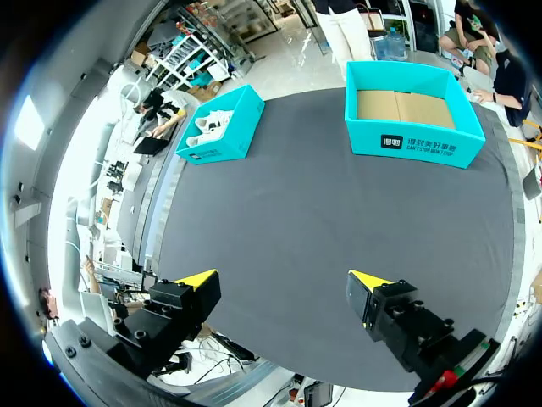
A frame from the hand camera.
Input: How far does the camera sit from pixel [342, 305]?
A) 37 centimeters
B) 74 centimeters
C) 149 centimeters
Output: A
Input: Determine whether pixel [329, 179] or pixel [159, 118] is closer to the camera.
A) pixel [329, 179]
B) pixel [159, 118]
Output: A
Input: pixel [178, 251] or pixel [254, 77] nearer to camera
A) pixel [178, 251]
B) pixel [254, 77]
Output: A
